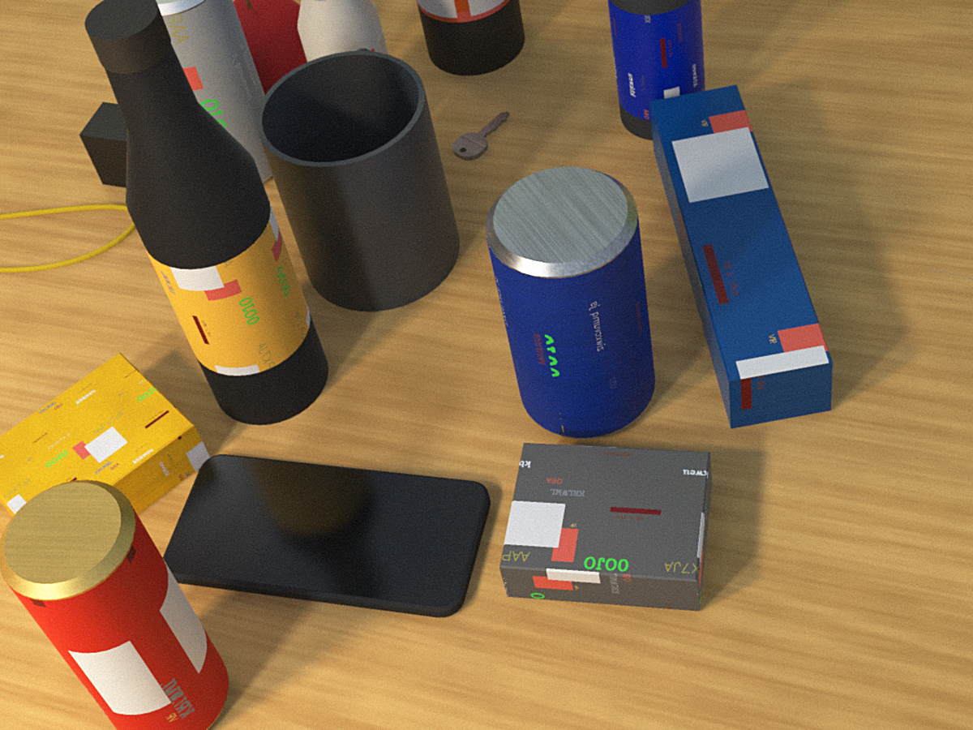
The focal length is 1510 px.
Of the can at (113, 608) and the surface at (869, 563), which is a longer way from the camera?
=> the surface at (869, 563)
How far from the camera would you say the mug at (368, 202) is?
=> 73.6 centimetres
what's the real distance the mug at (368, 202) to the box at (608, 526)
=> 20.2 centimetres
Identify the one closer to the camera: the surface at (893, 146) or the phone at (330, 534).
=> the phone at (330, 534)
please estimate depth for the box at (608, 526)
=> 65.8 centimetres
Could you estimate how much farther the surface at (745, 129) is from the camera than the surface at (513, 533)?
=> 12.3 centimetres
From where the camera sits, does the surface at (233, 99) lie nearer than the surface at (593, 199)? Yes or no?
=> no
